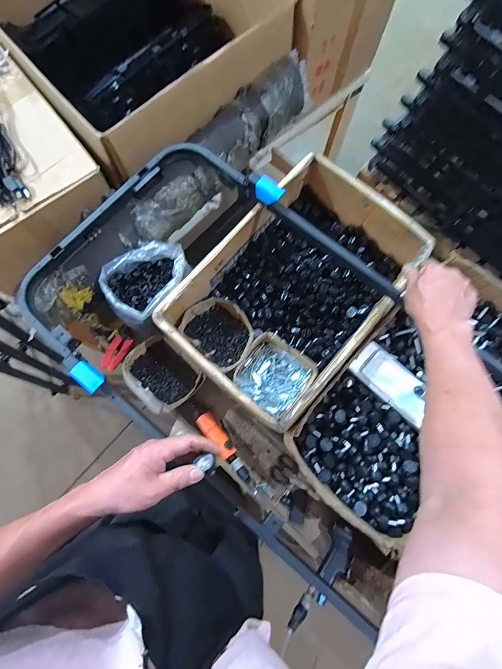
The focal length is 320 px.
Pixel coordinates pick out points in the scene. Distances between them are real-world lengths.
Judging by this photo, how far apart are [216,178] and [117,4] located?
55.7cm

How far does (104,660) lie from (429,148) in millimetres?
2030

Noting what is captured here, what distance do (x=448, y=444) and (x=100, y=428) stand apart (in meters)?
1.503

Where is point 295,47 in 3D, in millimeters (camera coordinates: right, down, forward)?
(109, -704, 790)

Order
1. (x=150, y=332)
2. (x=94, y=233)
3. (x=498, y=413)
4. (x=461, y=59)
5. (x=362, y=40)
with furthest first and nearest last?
1. (x=461, y=59)
2. (x=362, y=40)
3. (x=150, y=332)
4. (x=94, y=233)
5. (x=498, y=413)

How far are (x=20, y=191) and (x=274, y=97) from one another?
60.2 cm

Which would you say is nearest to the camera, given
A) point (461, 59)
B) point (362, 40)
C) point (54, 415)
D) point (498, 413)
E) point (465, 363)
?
point (498, 413)

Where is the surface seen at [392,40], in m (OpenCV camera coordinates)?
(0.746, -1.556, 1.703)

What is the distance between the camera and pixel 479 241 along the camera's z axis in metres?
1.635

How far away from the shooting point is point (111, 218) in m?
0.668

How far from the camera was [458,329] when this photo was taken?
0.434 m

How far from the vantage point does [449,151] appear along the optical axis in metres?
1.554

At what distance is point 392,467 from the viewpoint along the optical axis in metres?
0.690

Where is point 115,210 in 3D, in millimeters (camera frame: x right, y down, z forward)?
(-279, -255, 664)

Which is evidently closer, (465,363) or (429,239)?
(465,363)

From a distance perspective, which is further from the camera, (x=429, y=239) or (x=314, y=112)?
(x=314, y=112)

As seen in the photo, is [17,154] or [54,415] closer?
[17,154]

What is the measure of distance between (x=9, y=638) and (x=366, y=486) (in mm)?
627

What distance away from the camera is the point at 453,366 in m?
0.389

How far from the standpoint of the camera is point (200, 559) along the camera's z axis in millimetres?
412

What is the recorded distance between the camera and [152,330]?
75.5 cm

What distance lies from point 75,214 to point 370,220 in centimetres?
66.4

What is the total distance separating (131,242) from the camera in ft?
2.263
